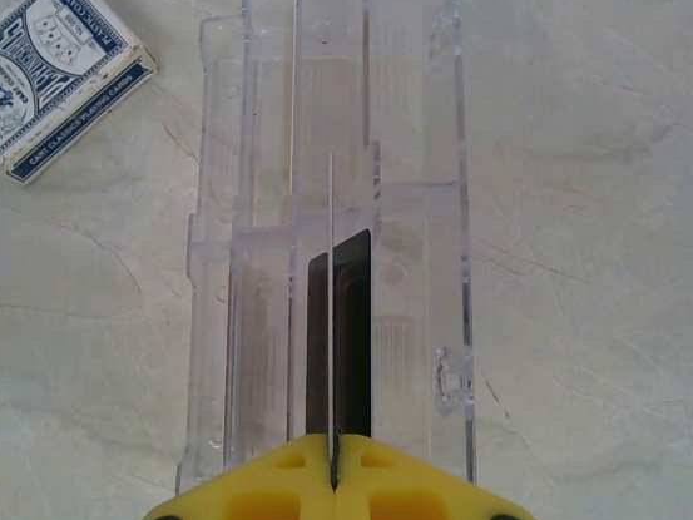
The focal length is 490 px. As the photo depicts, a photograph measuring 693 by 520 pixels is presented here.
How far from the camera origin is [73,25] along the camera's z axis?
22.9cm

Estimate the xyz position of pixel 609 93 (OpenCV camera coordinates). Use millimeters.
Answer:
(118, -75, 228)

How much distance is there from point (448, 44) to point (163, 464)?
9.12 inches

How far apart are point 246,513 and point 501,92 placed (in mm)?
216

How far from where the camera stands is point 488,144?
0.23 m

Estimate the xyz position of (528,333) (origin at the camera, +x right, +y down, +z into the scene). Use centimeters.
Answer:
(7.7, 3.1, 21.0)

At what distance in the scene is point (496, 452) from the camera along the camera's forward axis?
0.20 metres

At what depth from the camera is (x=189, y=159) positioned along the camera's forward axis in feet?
0.77

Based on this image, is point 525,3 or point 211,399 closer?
point 211,399

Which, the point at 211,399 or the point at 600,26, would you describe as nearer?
the point at 211,399

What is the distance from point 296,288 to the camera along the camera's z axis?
0.22m

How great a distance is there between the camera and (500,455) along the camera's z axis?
0.20 metres

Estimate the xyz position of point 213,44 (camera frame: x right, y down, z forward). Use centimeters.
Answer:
(-6.6, -10.7, 24.5)

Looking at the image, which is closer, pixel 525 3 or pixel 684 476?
pixel 684 476

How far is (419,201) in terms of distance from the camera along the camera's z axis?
0.22 metres

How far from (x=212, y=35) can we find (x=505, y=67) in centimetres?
14.3

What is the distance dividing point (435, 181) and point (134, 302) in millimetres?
149

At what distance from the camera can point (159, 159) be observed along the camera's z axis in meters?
0.23

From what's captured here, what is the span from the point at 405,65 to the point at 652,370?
0.563ft

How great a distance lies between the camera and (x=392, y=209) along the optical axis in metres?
0.22

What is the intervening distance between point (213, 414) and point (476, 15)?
8.70 inches
